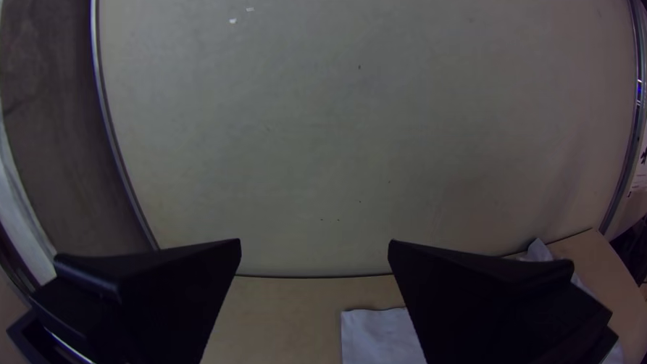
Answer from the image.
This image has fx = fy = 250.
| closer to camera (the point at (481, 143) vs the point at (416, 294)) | The point at (416, 294) |
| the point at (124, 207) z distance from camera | 0.41 m |
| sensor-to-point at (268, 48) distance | 0.28 m |
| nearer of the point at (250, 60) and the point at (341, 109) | The point at (250, 60) |
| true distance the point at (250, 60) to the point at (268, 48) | 0.03 m |
